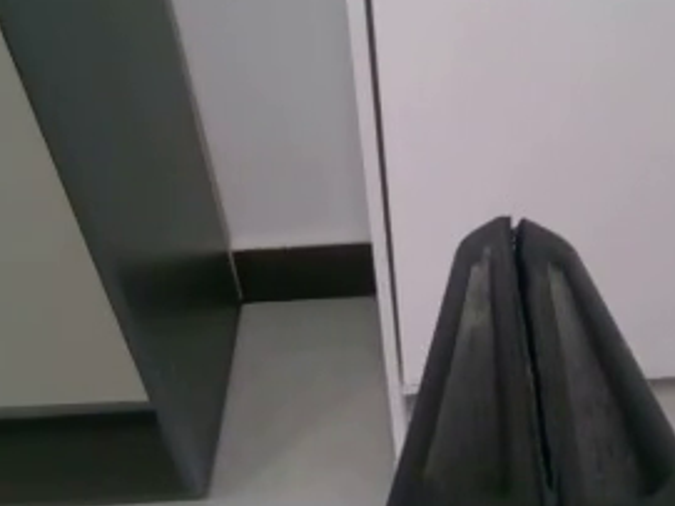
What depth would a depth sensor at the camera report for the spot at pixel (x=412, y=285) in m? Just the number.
0.512
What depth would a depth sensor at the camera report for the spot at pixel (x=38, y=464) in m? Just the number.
0.683
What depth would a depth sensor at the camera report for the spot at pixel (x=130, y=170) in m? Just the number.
0.563
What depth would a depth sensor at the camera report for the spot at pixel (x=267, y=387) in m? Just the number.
0.749
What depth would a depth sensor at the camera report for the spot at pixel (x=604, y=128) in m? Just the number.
0.438
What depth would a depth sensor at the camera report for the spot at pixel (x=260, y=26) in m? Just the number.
0.670
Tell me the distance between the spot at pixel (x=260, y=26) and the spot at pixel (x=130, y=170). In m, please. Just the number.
0.182
